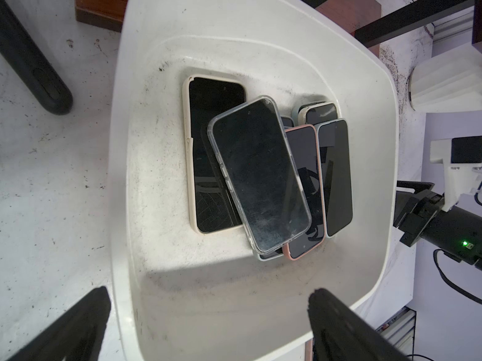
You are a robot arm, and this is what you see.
Before grasping the pink-cased phone at pixel (304, 126), what lateral and vertical alignment move is needed? 0.117 metres to the right / 0.028 metres up
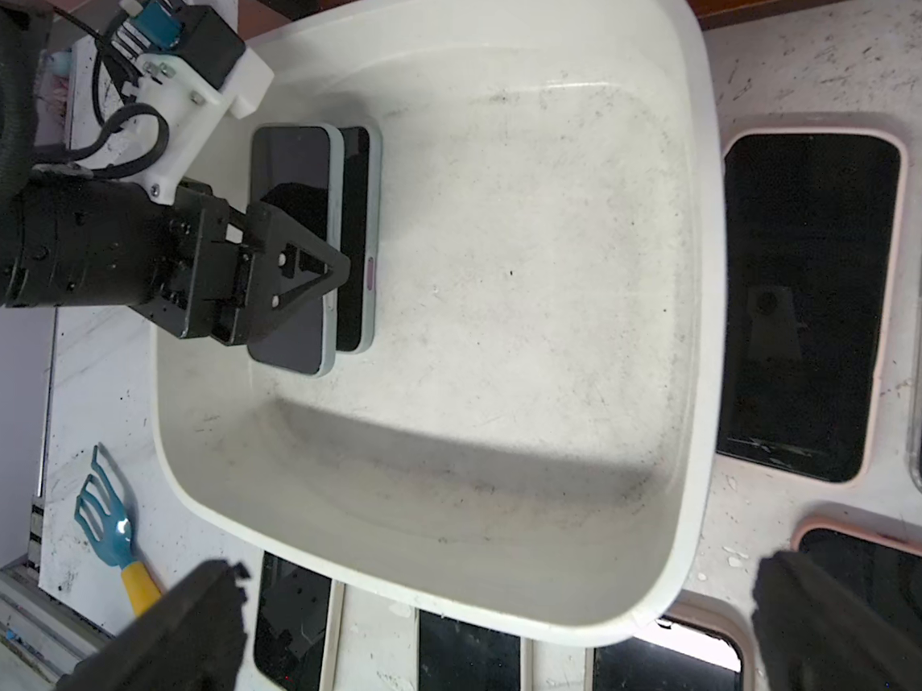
Before grasping the phone at pixel (297, 593), what lateral and vertical alignment move is needed? 0.147 metres to the left / 0.282 metres down
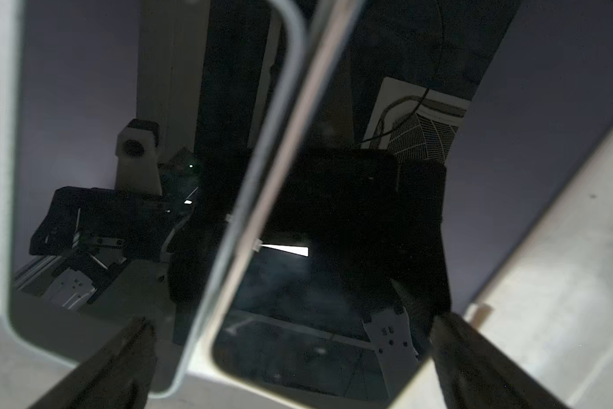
Before grasping the phone at pixel (485, 58), what lateral and vertical alignment move is needed? 0.054 metres to the right / 0.076 metres up
